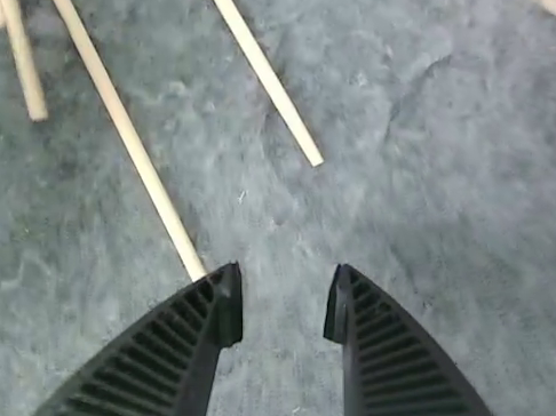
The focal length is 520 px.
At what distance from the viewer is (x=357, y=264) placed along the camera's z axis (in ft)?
0.646

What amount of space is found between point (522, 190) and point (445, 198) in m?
0.028

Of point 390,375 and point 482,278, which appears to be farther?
point 482,278

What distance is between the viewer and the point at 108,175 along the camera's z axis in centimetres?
19.8

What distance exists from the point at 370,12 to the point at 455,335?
125 millimetres

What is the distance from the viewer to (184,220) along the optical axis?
0.197 meters

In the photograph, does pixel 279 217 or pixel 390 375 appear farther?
pixel 279 217

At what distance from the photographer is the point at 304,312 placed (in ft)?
0.648

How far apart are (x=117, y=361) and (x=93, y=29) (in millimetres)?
146

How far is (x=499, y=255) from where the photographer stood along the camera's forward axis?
0.196 meters

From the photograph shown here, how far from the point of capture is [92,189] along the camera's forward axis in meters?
0.198

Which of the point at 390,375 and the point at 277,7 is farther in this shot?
the point at 277,7

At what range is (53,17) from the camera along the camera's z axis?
0.647 feet

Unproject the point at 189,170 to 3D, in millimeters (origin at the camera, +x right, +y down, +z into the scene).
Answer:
(-34, -14, 197)

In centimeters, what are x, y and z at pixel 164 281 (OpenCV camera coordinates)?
(-4.3, 2.8, 19.8)

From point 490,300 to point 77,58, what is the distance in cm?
18.1

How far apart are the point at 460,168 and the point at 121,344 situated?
14.3 cm

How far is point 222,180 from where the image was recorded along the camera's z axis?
0.197 meters

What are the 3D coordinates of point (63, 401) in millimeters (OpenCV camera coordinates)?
(-35, 32, 85)

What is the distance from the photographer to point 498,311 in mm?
197

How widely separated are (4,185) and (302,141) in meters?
0.116
